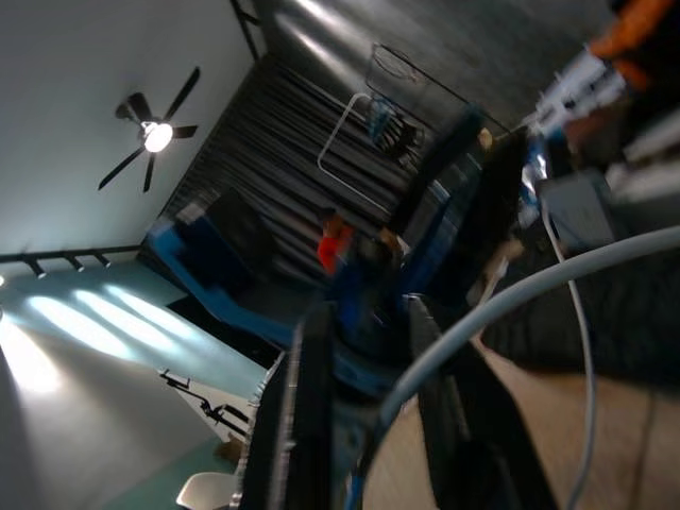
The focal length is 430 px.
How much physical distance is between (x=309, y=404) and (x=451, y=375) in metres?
0.02

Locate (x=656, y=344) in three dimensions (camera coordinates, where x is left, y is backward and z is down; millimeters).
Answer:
(-158, -214, 47)

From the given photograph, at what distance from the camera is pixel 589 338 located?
0.837 feet

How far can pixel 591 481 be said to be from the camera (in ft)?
0.78

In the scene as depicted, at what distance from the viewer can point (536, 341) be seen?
321 millimetres

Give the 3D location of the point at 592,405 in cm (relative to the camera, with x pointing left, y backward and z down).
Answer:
(-15.5, -26.3, 9.5)

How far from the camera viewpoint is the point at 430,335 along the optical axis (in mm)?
81

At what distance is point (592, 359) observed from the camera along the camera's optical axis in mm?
257

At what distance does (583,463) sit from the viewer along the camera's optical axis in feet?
0.81

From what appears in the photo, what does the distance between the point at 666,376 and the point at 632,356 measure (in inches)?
0.67

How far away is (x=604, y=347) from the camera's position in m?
0.24

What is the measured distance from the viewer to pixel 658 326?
21.3 centimetres

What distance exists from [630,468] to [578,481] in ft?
0.10

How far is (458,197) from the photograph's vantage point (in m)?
0.14

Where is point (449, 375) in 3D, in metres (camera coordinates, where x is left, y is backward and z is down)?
(-0.018, -0.071, 0.021)
